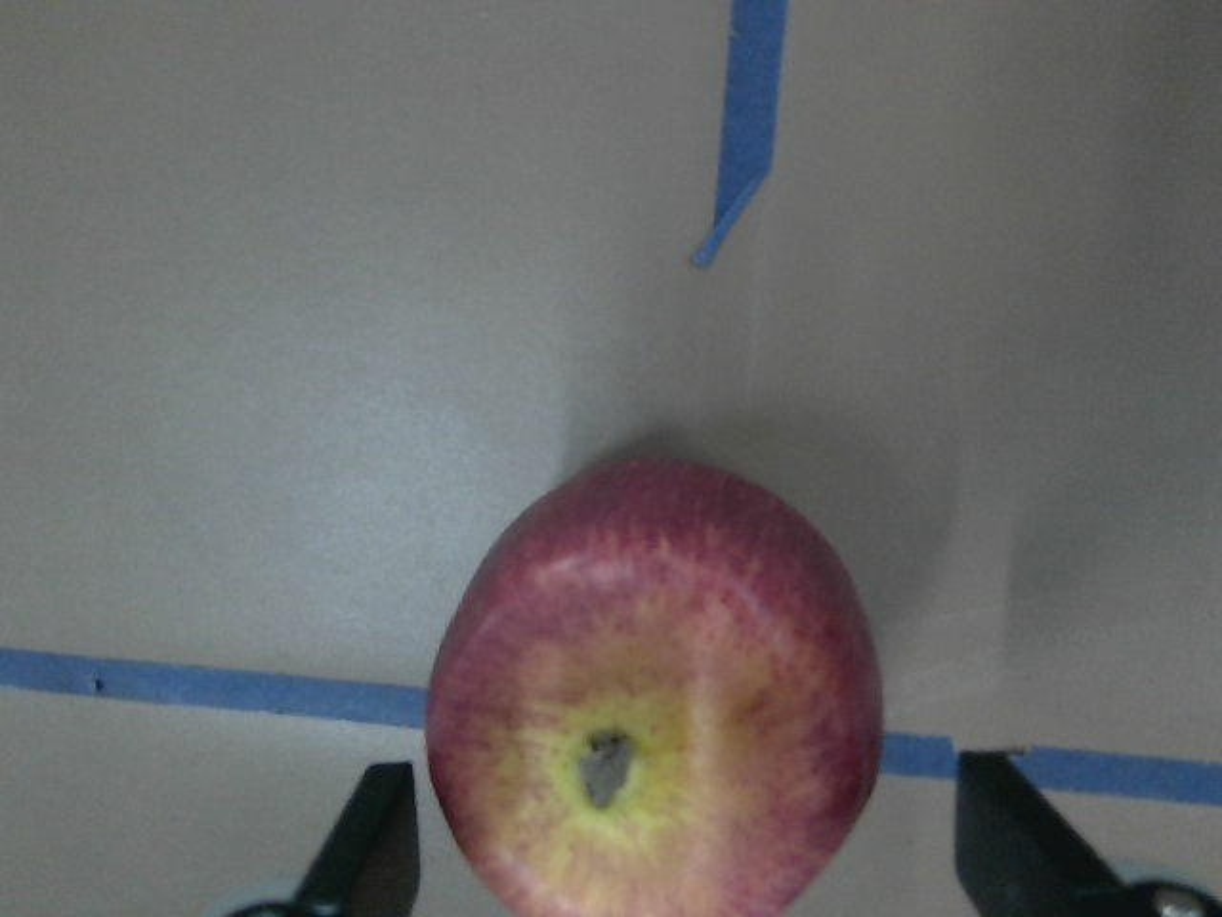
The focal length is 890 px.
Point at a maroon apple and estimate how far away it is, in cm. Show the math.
Location: (655, 725)
Endpoints: (430, 688), (879, 688)
Size in the image = 879 - 430 = 449 px
Real size ≈ 6.7 cm
Distance = focal length * real size / size in the image = 890 * 6.7 / 449 = 13.3 cm
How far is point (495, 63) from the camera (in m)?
0.167
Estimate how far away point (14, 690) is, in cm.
20.6
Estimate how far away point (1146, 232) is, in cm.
16.1
